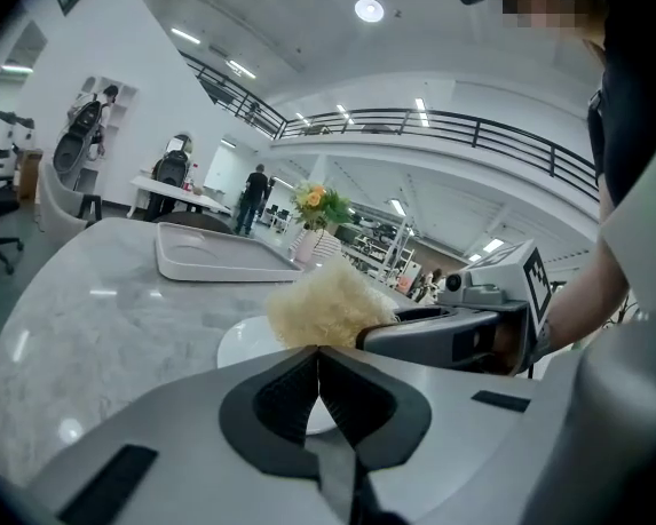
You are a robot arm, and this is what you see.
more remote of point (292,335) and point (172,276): point (172,276)
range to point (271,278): 35.2 centimeters
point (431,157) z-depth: 213.5 centimeters
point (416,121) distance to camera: 249.1 centimeters
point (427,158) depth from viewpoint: 216.5 centimeters
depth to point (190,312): 16.9 centimeters
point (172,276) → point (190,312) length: 7.3 centimeters
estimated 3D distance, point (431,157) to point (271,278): 290.7 centimeters
